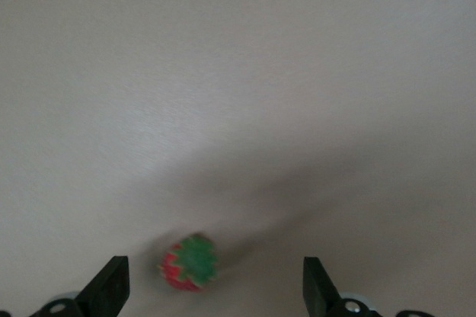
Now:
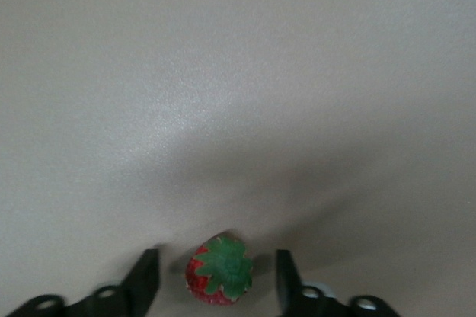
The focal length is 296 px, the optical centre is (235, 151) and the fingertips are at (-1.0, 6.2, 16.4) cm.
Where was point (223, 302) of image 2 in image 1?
[193, 289]
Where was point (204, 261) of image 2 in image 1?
[177, 255]
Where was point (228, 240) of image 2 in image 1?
[198, 239]
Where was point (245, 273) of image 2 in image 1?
[209, 266]
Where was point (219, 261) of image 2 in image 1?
[190, 255]
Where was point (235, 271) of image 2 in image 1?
[202, 264]
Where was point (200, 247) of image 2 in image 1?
[176, 244]
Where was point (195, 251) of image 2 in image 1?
[171, 247]
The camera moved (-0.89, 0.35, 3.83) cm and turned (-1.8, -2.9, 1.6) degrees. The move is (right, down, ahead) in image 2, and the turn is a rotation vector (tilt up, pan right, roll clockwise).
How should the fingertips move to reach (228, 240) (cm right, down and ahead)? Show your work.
Match in image 1: (198, 239)
Lens distortion: small
Without the rotation = (198, 239) rotated by (1.8, 2.9, -1.6) degrees = (216, 229)
Shift in x = 216 - 228 = -12 px
Pixels from centre = 216 - 235 = -19 px
Depth = (focal length * move right - pixels from centre * move ahead) / shift = (296 * (-0.89) - (-19) * 3.83) / (-12) = (-263.44 - (-72.77)) / (-12) = -190.67 / (-12) = 15.9 cm
Right of the camera = (x - centre x) * depth / focal length = (228 - 235) * 15.9 / 296 = -0.4 cm
Down from the camera = (y - centre y) * depth / focal length = (240 - 151) * 15.9 / 296 = 4.8 cm
Offset = (right, down, depth) - fingertips = (-0.4, 4.8, 15.9) - (-1.0, 6.2, 16.4) = (0.6, -1.4, -0.5) cm
Would the fingertips close on that exact spot? maybe
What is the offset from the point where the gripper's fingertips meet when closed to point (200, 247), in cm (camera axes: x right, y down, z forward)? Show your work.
Match in image 1: (176, 244)
Lens distortion: small, but the shift is too small to rely on once the turn is undone
Estimated depth ~ 15.3 cm
Right of the camera = (x - centre x) * depth / focal length = (200 - 235) * 15.3 / 296 = -1.8 cm
Down from the camera = (y - centre y) * depth / focal length = (247 - 151) * 15.3 / 296 = 5.0 cm
Offset = (right, down, depth) - fingertips = (-1.8, 5.0, 15.3) - (-1.0, 6.2, 16.4) = (-0.8, -1.2, -1.1) cm
Would the fingertips close on that exact spot? maybe
